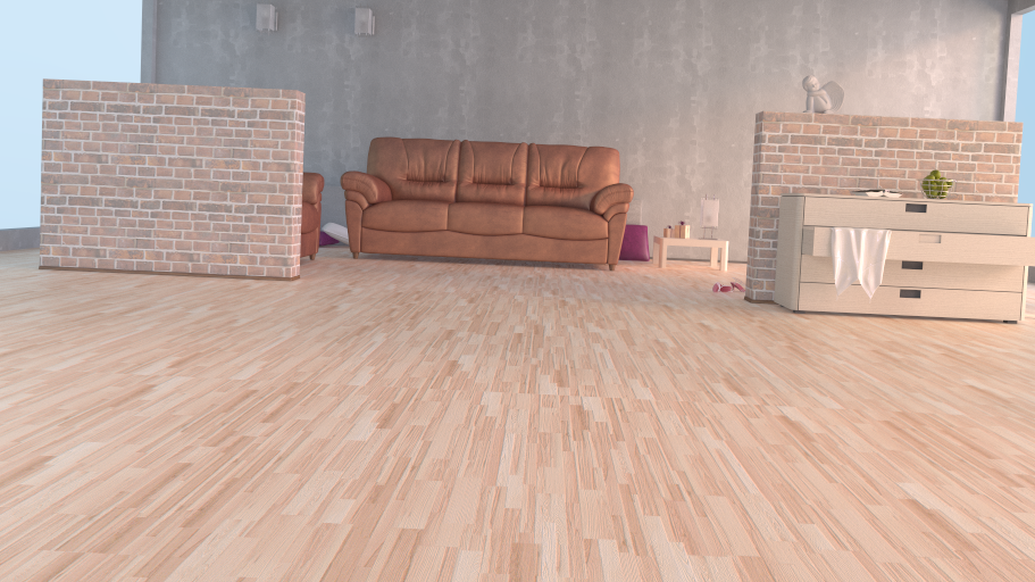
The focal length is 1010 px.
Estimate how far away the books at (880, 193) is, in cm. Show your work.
Edges: (852, 192), (902, 194)
Physical size: about 26.0 cm
Size in pixels = sqrt((902 - 852)^2 + (194 - 192)^2) = 50 px
Distance from the camera = focal length * physical size / size in pixels = 1010 * 26.0 / 50 = 525.2 cm
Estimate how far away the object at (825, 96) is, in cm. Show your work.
Edges: (803, 88), (842, 88)
Physical size: about 21.4 cm
Size in pixels = 842 - 803 = 39 px
Distance from the camera = focal length * physical size / size in pixels = 1010 * 21.4 / 39 = 554.2 cm
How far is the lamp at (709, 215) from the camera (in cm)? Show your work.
Edges: (711, 198), (710, 238)
Physical size: about 33.7 cm
Size in pixels = sqrt((711 - 710)^2 + (238 - 198)^2) = 40 px
Distance from the camera = focal length * physical size / size in pixels = 1010 * 33.7 / 40 = 850.9 cm
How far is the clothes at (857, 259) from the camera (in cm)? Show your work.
Edges: (871, 229), (871, 299)
Physical size: about 34.1 cm
Size in pixels = 299 - 229 = 70 px
Distance from the camera = focal length * physical size / size in pixels = 1010 * 34.1 / 70 = 492.0 cm
